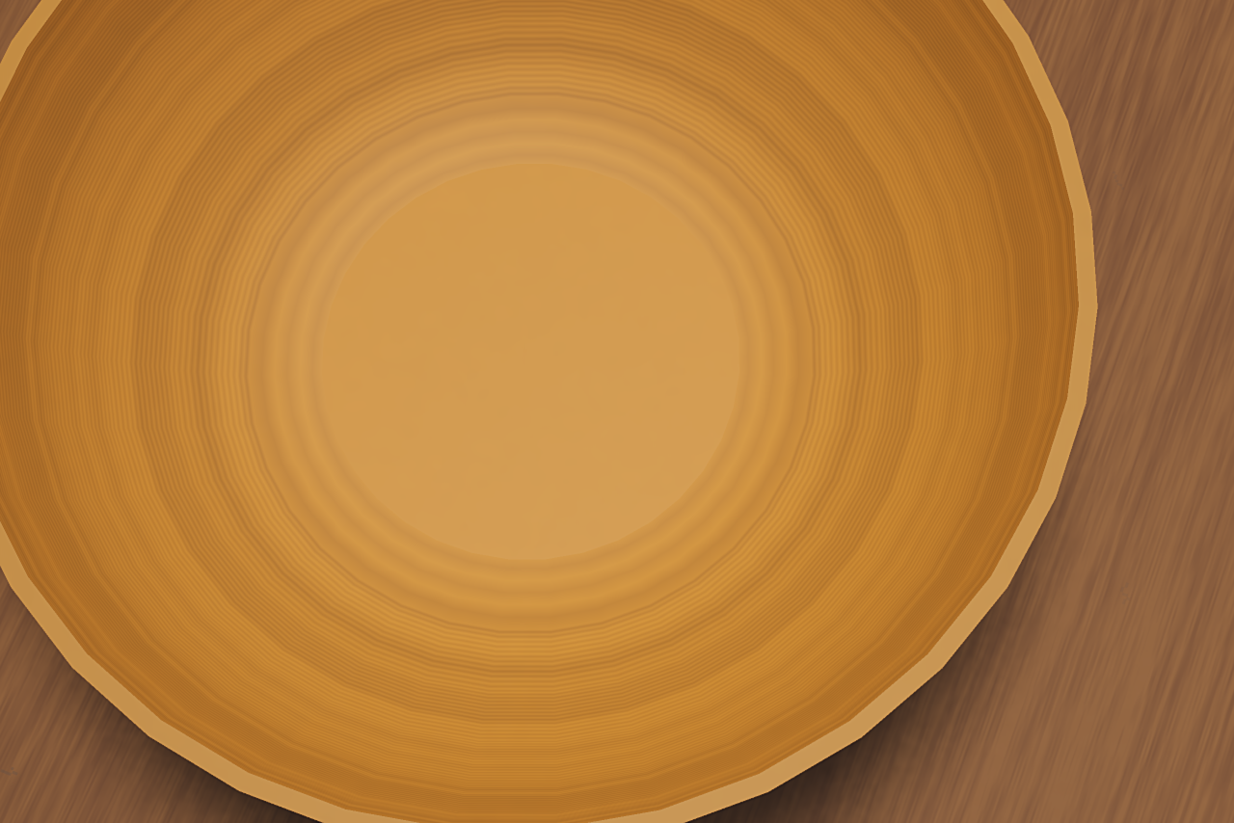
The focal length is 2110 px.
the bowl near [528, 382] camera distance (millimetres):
388
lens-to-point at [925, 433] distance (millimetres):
367
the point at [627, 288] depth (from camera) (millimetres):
393
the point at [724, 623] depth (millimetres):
366
